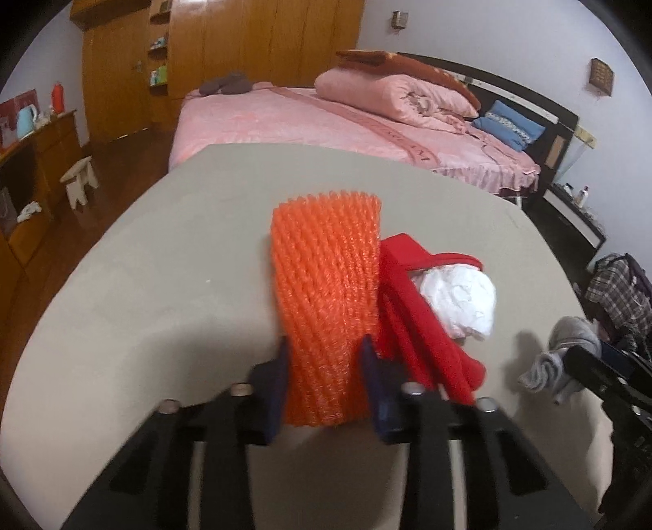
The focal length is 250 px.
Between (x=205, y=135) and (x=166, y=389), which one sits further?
(x=205, y=135)

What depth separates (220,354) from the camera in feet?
0.397

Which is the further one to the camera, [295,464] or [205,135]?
[205,135]

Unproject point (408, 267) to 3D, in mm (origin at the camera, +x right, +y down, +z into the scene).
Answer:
(49, -6, 142)

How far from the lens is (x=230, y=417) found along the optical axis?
62 millimetres

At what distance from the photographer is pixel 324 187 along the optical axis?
0.827 ft

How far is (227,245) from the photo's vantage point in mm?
176

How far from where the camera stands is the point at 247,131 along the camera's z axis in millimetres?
537

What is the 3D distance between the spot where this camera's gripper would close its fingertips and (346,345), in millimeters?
18

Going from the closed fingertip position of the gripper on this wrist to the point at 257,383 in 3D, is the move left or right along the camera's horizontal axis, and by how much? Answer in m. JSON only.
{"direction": "left", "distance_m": 0.025}

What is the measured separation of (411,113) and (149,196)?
1007mm

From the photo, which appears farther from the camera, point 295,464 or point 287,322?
point 287,322

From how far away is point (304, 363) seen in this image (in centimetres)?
11.1

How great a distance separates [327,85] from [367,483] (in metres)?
1.423

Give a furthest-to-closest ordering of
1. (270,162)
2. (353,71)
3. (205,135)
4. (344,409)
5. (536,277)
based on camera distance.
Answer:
(353,71) > (205,135) > (270,162) > (536,277) > (344,409)

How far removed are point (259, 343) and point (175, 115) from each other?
310.0 centimetres

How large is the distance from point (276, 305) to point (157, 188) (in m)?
0.216

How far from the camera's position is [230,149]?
0.310 meters

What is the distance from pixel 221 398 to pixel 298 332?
0.176 ft

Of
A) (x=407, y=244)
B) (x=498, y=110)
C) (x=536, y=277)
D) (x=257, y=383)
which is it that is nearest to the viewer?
(x=257, y=383)

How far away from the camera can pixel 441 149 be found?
28.54 inches

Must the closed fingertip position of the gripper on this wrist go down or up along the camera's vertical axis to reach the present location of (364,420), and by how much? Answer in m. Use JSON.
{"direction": "down", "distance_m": 0.035}

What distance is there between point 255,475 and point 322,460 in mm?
32

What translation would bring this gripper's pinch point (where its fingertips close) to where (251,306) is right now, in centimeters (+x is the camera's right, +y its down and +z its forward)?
(-4.5, -1.8, 1.4)

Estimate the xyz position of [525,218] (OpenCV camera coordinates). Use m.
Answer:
(0.336, -0.100, 0.314)

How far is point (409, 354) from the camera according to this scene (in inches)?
4.64

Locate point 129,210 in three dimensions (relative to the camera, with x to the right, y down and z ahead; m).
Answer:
(-0.206, -0.071, 0.194)
